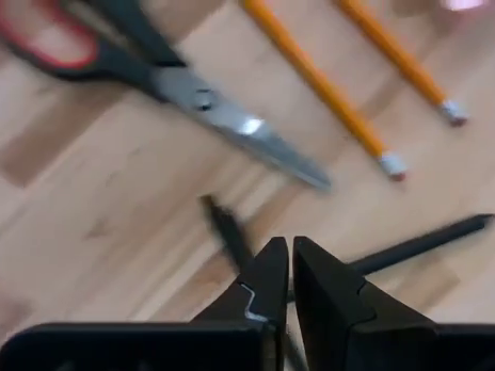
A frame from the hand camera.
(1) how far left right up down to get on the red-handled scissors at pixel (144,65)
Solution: 66 mm to the left / 57 mm up
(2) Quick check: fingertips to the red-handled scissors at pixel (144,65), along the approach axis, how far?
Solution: 74 mm
